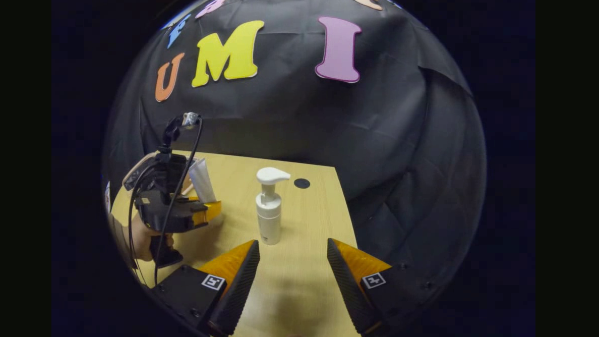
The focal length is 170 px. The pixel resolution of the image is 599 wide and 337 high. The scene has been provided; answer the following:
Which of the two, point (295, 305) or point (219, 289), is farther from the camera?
point (295, 305)

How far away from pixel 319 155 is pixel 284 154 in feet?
0.510

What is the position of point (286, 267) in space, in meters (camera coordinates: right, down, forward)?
(-0.027, 0.243, 0.302)

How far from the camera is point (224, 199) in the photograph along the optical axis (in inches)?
18.87

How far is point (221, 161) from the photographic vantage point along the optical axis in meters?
0.684

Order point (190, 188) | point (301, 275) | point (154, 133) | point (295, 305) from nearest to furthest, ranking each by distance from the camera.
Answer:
point (295, 305)
point (301, 275)
point (190, 188)
point (154, 133)

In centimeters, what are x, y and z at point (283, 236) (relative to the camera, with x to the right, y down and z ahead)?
(-3.8, 19.3, 38.2)

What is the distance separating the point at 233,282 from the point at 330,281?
0.303 metres

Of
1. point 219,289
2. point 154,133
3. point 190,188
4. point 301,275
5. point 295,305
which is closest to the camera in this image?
point 219,289

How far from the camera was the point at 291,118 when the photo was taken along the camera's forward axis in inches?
25.66

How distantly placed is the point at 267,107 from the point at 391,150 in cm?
58.8

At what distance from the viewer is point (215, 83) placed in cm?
57.9

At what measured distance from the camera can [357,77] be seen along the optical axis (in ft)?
1.761

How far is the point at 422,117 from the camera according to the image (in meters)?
0.599

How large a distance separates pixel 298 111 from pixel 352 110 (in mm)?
219

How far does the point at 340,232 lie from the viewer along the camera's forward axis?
1.351ft

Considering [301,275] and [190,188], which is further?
[190,188]

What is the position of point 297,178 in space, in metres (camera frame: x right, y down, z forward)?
(-0.006, 0.043, 0.624)

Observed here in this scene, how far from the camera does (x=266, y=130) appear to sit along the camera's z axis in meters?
0.687

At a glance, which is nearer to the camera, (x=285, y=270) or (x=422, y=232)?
(x=285, y=270)

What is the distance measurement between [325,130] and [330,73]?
0.270 meters

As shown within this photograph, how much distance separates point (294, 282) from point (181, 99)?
96.8cm

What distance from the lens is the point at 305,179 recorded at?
0.622 metres
